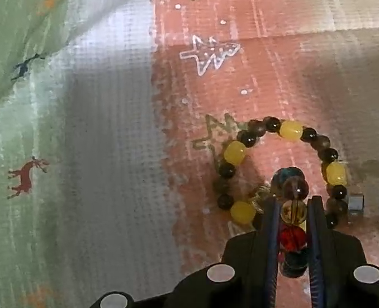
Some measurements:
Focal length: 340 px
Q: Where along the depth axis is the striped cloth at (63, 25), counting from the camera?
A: About 10.1 inches
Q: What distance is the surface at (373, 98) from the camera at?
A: About 8.4 inches
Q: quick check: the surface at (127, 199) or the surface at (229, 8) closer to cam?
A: The surface at (127, 199)
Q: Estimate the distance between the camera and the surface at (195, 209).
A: About 7.9 inches
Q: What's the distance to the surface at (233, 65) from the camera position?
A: About 9.2 inches
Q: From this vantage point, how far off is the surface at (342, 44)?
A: About 9.1 inches
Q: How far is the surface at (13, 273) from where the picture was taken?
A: About 7.8 inches
